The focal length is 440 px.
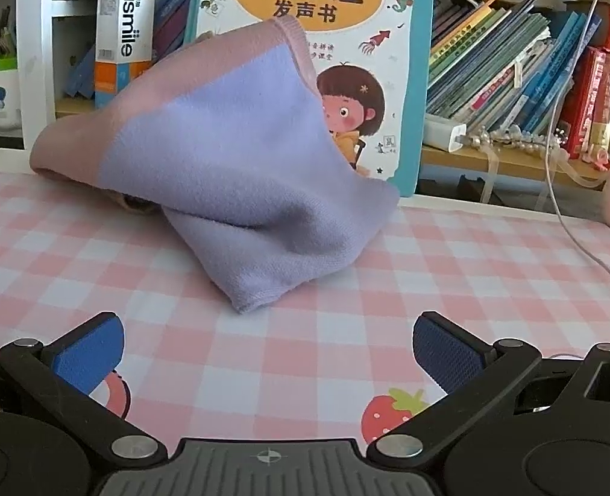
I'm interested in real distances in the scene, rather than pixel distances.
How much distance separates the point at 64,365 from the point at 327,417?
0.415ft

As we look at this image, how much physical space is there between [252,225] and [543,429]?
232 millimetres

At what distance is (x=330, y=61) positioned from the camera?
400mm

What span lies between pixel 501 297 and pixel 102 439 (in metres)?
0.274

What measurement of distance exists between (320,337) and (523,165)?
32.5cm

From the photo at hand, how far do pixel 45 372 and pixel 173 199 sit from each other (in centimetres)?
21.2

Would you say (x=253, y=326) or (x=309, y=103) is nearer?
(x=253, y=326)

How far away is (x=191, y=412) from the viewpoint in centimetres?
17.7

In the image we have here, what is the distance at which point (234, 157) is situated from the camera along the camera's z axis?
11.71 inches

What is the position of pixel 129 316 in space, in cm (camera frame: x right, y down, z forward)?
(-9.2, 3.8, 22.6)

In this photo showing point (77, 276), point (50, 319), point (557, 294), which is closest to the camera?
point (50, 319)

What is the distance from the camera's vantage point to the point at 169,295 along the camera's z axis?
0.809ft

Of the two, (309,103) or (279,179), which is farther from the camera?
(309,103)

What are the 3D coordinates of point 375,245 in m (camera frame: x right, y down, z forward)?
(0.051, -0.002, 0.327)

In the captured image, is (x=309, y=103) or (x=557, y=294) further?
(x=309, y=103)

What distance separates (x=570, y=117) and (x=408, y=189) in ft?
0.838

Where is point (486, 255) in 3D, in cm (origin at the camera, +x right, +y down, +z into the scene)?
(14.1, 0.8, 33.0)

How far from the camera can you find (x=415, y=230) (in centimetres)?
35.8

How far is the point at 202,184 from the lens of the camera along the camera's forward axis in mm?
267

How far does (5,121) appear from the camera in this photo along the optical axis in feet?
1.603

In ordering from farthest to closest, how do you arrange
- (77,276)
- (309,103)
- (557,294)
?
(309,103) → (557,294) → (77,276)

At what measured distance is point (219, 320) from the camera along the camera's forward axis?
0.234 m

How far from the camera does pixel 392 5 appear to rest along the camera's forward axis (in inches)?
15.21
